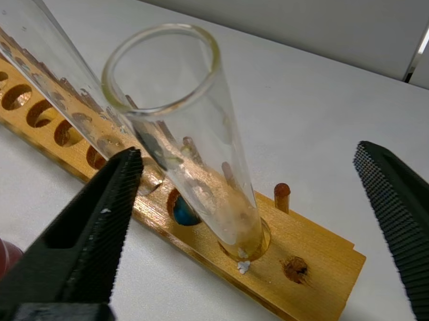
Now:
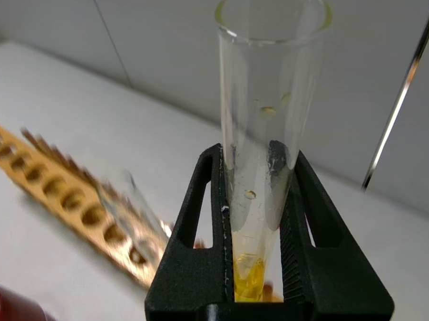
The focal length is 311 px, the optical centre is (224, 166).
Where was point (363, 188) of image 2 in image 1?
[404, 85]
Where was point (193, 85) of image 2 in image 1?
out of view
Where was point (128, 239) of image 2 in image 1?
[87, 139]
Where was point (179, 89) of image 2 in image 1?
out of view
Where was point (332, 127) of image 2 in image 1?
out of view
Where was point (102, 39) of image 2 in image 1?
out of view
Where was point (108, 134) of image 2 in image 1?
[83, 43]
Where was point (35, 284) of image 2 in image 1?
out of view
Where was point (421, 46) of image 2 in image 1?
out of view
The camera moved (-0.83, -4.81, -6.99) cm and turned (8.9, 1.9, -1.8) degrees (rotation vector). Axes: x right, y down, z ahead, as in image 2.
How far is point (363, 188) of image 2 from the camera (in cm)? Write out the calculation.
In image 1: (404, 85)
Lens distortion: small
Corrected for the turn = (404, 85) rotated by (-8.9, -1.9, 1.8) degrees = (388, 141)
Shift in y = 141 - 188 = -47 px
Pixels from centre = 141 - 166 = -25 px
Depth = (focal length · move down - pixels from centre · move ahead) / shift = (311 · (-4.81) - (-25) · (-6.99)) / (-47) = (-1495.91 - 174.75) / (-47) = -1670.66 / (-47) = 35.5 cm
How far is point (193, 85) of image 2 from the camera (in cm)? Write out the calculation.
In image 1: out of view, so can't triangulate
Estimated depth ≈ 41.3 cm
